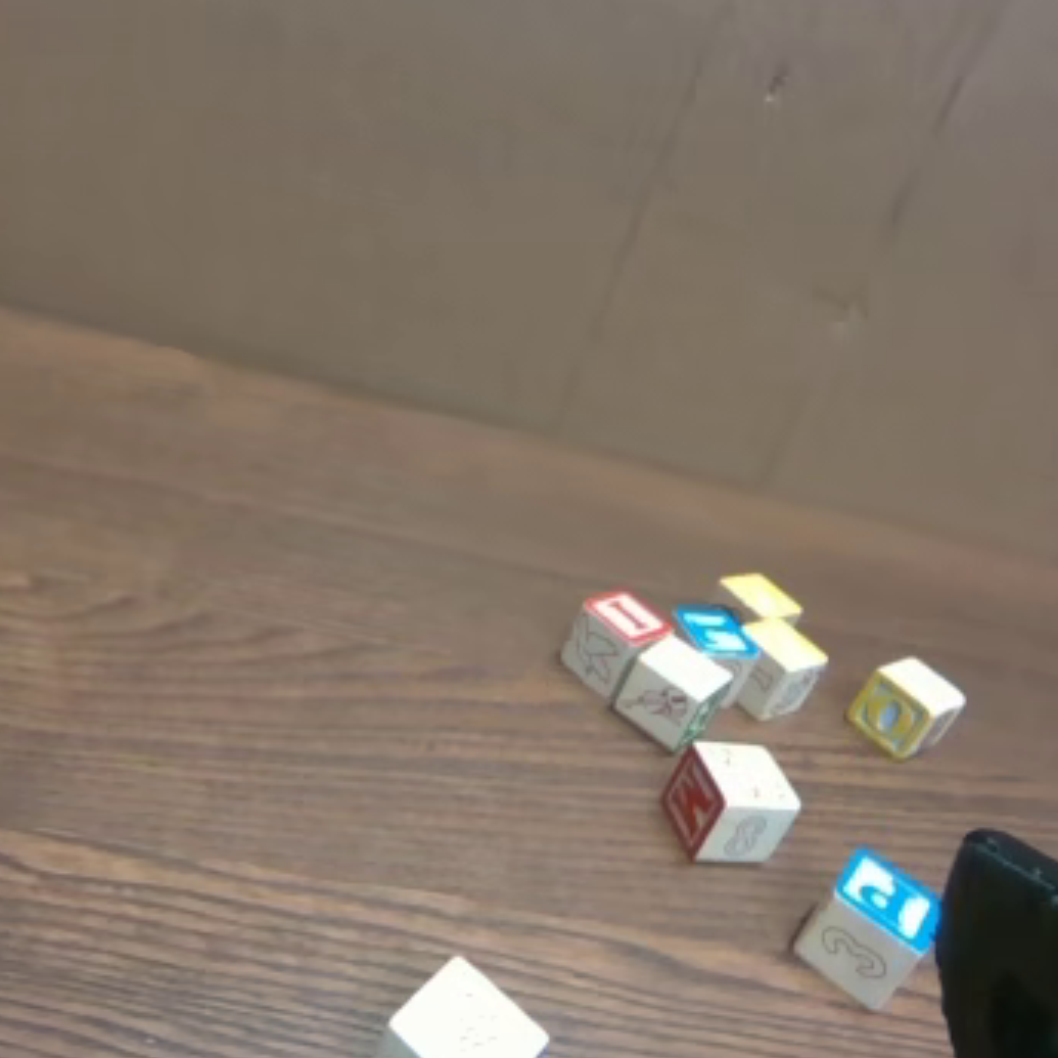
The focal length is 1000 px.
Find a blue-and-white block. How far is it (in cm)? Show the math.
Pixel: (881, 897)
Opposite edges: (834, 985), (909, 877)
Size in the image = √((909 − 834)² + (985 − 877)²) = 131 px
Real size ≈ 4.2 cm
Distance = focal length × real size / size in the image = 1000 × 4.2 / 131 = 32.1 cm
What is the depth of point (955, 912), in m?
0.086
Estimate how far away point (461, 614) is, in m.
0.438
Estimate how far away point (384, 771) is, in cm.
34.4
